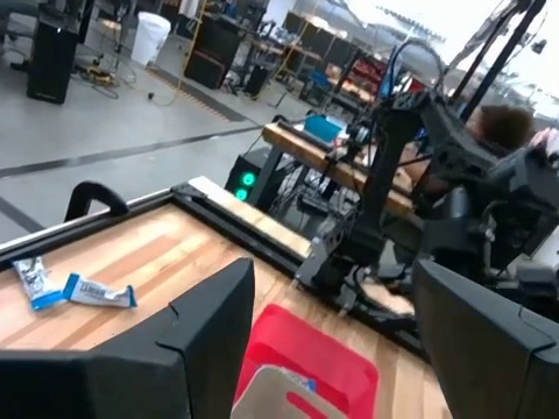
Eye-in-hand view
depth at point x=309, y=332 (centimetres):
54.3
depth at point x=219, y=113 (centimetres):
483.5
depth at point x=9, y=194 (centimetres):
194.8
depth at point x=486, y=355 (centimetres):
6.8
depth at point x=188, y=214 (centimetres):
79.4
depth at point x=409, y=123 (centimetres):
67.6
